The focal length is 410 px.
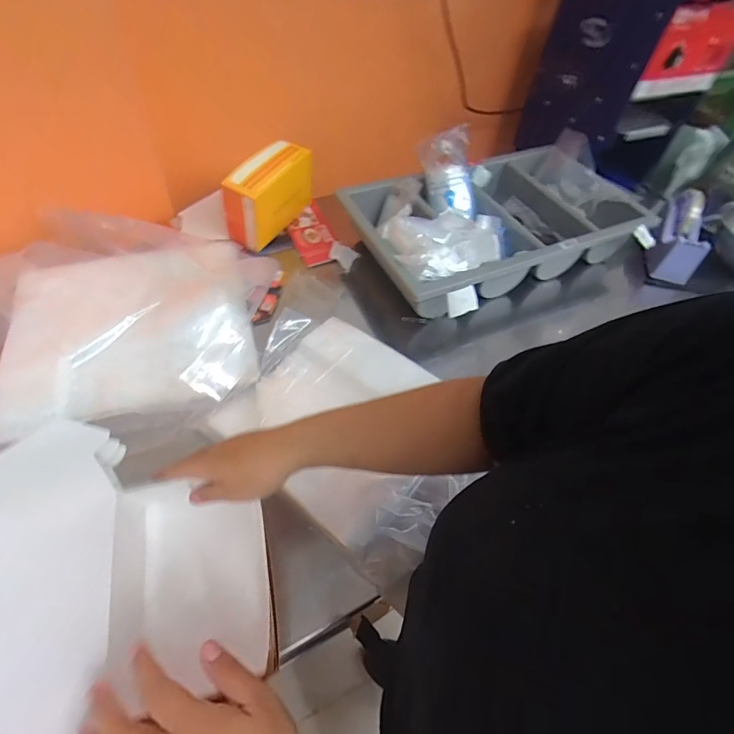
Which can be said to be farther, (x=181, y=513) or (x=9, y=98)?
(x=9, y=98)

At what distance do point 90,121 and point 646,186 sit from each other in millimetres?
1161

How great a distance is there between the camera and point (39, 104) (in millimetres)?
723

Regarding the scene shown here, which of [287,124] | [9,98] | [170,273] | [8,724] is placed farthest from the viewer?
[287,124]

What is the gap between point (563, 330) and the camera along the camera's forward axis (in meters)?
0.78

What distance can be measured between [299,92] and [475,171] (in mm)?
541

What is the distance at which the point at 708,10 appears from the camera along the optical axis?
2.031 feet

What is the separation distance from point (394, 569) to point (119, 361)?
45.4cm

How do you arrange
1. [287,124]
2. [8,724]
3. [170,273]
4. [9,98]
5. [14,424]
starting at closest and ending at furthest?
[8,724] → [14,424] → [170,273] → [9,98] → [287,124]

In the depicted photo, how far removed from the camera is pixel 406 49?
859 millimetres

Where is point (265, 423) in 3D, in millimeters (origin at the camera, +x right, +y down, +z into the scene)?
(-123, 69, 503)

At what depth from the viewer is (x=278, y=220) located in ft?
2.56

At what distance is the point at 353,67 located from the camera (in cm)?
93.3

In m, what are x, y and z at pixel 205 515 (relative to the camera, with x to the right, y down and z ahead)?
(-0.162, 0.149, 0.416)

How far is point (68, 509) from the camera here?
0.34 m

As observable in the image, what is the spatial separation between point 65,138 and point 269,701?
3.122 feet

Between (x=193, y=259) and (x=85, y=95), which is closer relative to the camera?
(x=193, y=259)

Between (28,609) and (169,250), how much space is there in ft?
1.61

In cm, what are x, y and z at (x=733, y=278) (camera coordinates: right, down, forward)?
(64.3, -15.5, 72.8)

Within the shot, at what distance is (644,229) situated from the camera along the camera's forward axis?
69.7 centimetres

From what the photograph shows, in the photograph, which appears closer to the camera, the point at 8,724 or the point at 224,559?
the point at 8,724

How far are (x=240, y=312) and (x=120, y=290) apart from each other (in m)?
0.18

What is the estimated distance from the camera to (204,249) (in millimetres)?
659
